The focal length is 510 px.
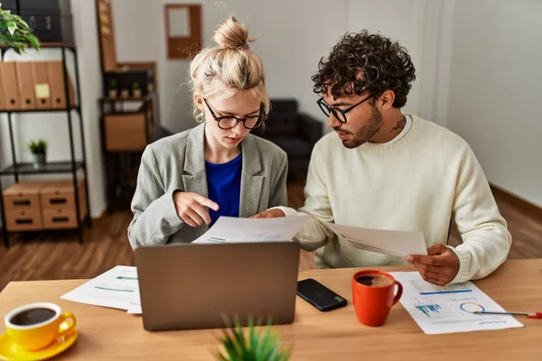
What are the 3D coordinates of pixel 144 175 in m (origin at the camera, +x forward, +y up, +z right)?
(1.51, 0.01, -0.38)

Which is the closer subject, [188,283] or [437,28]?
[188,283]

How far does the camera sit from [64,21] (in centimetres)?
362

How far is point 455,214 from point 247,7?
17.1 ft

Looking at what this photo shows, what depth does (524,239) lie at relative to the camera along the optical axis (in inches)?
150

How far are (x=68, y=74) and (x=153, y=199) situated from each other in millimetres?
2519

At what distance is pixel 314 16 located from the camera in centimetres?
620

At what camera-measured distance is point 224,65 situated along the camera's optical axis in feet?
4.50

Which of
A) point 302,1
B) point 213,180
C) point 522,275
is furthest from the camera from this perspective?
point 302,1

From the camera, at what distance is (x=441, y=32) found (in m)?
5.29

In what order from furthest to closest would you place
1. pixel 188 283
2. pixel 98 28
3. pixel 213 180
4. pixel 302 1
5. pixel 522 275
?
pixel 302 1
pixel 98 28
pixel 213 180
pixel 522 275
pixel 188 283

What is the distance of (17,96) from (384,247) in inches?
128

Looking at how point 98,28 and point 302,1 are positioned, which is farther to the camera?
point 302,1

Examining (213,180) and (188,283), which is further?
(213,180)

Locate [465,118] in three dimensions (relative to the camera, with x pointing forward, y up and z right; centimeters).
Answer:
(538, 66, 206)

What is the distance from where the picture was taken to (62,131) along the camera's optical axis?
13.4 feet

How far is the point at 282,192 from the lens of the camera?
165 centimetres

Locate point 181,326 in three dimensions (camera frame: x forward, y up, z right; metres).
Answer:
(1.03, -0.30, -0.18)

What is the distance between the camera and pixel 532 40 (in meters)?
4.27

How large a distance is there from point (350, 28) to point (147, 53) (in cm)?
245

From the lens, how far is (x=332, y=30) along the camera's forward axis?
6.23 metres

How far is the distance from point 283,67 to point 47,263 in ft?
12.7

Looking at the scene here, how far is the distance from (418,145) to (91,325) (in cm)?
104
